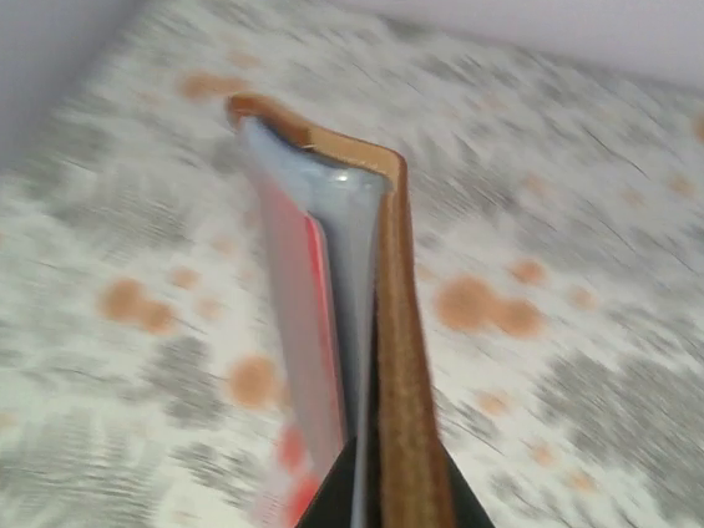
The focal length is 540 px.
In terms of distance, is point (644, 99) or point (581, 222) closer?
point (581, 222)

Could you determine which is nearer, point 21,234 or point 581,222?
point 581,222

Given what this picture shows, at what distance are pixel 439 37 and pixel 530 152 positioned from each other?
0.166m

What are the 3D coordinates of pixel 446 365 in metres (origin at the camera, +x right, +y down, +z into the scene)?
(0.070, 0.075, 0.388)

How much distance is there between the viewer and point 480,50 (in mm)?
517

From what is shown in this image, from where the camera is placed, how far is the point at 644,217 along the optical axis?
40.8 centimetres

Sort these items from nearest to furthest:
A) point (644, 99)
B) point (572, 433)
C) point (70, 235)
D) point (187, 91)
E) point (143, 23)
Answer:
point (572, 433) < point (644, 99) < point (70, 235) < point (187, 91) < point (143, 23)

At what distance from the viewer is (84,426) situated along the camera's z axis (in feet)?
1.389

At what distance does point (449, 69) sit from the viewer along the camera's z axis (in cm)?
51.3

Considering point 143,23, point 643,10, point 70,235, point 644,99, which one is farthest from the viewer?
point 143,23

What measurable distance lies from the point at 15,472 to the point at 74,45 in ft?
1.460

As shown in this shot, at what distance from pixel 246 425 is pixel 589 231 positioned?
304mm

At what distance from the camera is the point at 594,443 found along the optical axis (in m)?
0.345

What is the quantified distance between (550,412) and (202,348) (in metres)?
0.268

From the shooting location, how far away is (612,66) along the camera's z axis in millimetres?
474

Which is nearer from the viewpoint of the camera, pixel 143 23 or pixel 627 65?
pixel 627 65

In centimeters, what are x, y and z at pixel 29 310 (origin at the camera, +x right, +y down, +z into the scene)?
(-27.9, 4.1, 48.1)

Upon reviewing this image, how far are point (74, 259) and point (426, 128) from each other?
33.9 centimetres

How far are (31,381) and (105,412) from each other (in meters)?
0.076

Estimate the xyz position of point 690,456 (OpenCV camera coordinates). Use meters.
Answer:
(0.222, 0.126, 0.330)

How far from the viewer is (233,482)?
1.252 ft

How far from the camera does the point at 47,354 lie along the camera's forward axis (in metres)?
0.458

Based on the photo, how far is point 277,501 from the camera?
0.369 meters
